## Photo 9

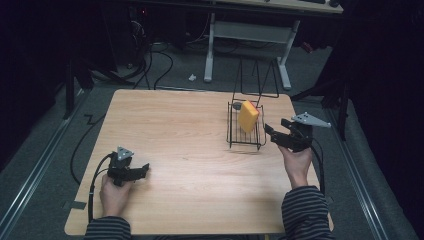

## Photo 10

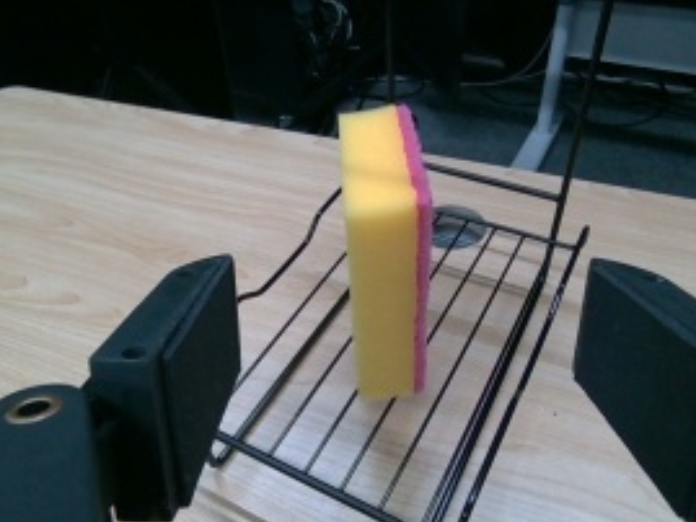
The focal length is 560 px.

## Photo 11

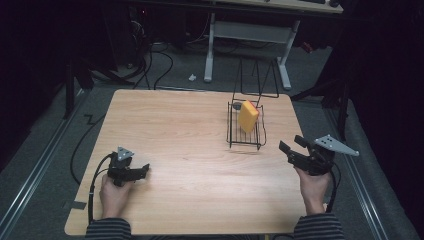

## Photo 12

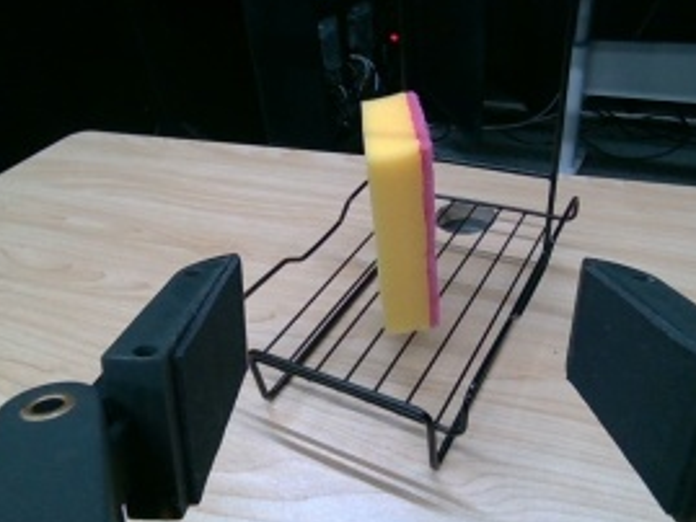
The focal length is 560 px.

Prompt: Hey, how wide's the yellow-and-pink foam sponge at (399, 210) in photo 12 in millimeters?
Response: approx. 29 mm

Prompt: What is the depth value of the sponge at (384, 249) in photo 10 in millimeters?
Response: approx. 196 mm

